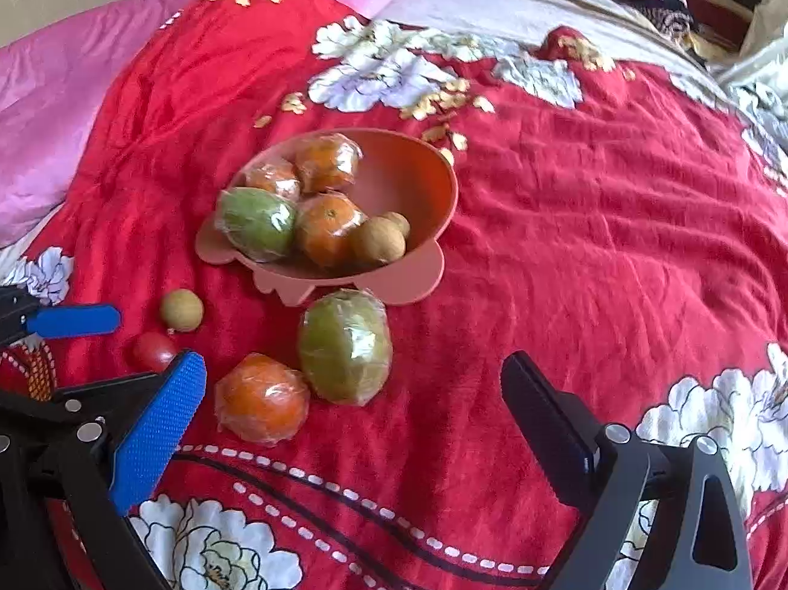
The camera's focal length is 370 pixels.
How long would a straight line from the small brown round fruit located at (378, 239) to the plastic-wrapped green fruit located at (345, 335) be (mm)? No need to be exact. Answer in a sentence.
The estimated distance from the plastic-wrapped green fruit located at (345, 335) to the small brown round fruit located at (378, 239) is 58 mm.
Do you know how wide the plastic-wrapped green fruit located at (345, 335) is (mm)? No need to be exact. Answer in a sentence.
Width-wise, the plastic-wrapped green fruit located at (345, 335) comes in at 41 mm.
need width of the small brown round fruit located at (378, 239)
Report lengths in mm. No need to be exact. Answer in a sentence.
In reality, the small brown round fruit located at (378, 239) is 26 mm wide.
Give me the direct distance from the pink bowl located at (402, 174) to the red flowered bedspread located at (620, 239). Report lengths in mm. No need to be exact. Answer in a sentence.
From the pink bowl located at (402, 174) to the red flowered bedspread located at (620, 239) it is 153 mm.
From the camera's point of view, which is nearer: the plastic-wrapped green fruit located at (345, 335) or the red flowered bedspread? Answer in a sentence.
When the plastic-wrapped green fruit located at (345, 335) and the red flowered bedspread are compared by distance to the camera, the closer is the plastic-wrapped green fruit.
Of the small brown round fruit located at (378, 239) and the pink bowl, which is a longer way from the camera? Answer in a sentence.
Comparing the pink bowl and the small brown round fruit located at (378, 239), the more distant object is the pink bowl.
